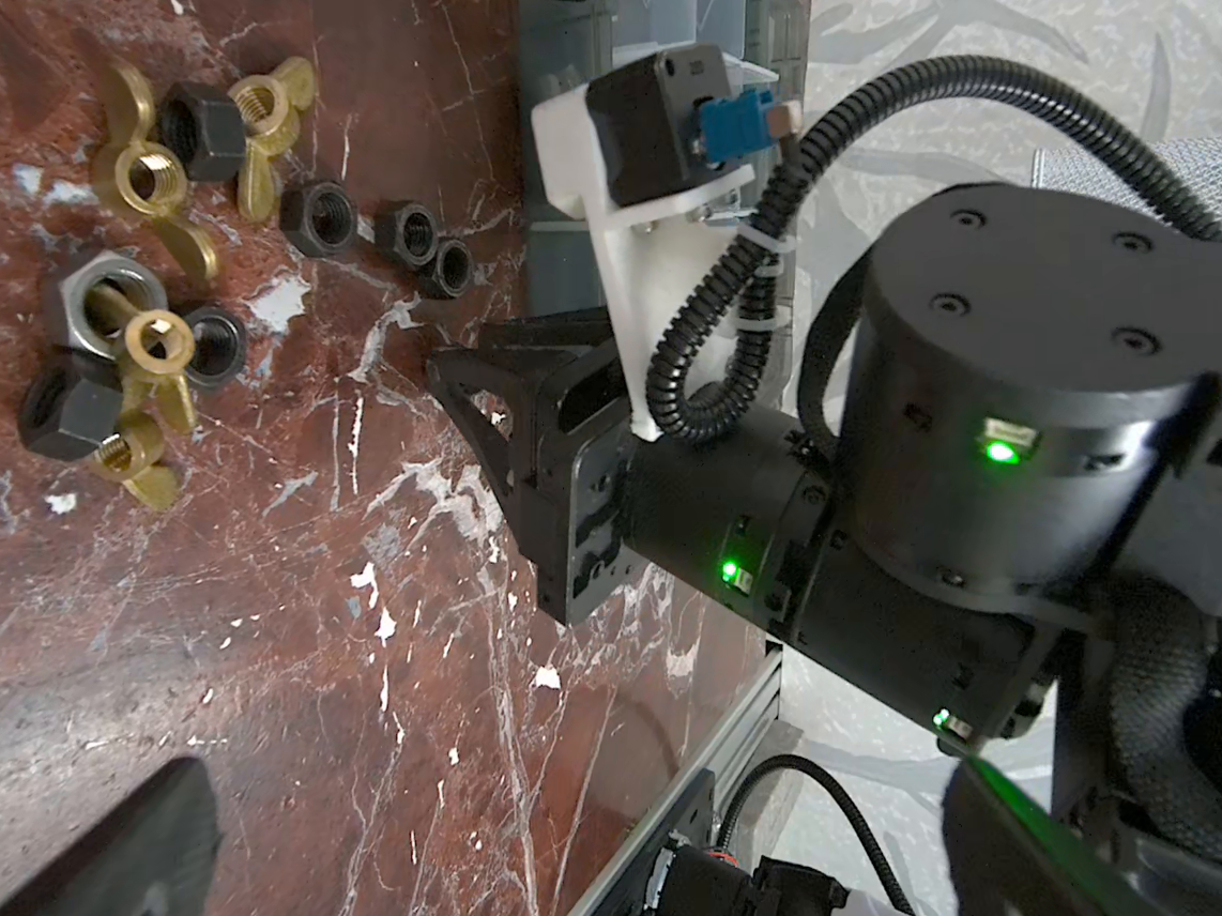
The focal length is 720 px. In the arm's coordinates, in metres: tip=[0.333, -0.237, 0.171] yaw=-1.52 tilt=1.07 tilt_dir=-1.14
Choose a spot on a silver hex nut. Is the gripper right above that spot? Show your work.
Silver hex nut: pixel (73, 304)
Going straight down, the gripper lands at: (24, 567)
Error right in the picture ≈ 0.010 m
Error up in the picture ≈ 0.059 m
Picture right, in the arm's axes = (cos(yaw), sin(yaw)) = (cos(-1.52), sin(-1.52)) = (0.051, -0.999)
Picture up, in the arm's axes = (-sin(yaw), cos(yaw)) = (0.999, 0.051)
Move = error right × picture right + error up × picture up = 0.010 × (0.051, -0.999) + 0.059 × (0.999, 0.051) = (0.059, -0.007) m
Target = tip + move = (0.333, -0.237) + (0.059, -0.007) = (0.392, -0.244) m
Distance to move = √(0.059² + (-0.007)²) = 0.059 m
Lined up (within 0.02 m)? 0.059 ≥ 0.02, so no
